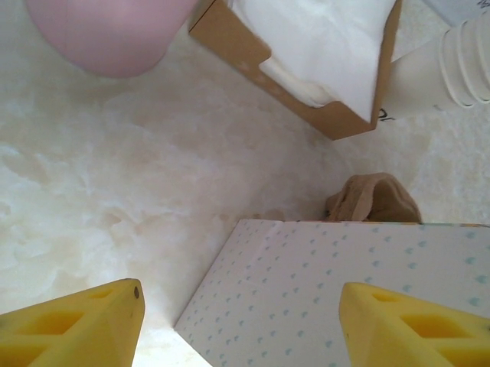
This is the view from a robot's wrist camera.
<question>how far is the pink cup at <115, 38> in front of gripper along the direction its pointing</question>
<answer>~138 mm</answer>
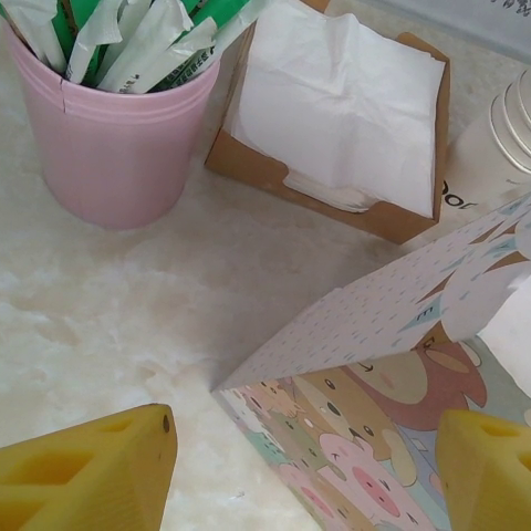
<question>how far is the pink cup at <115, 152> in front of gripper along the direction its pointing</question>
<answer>~171 mm</answer>
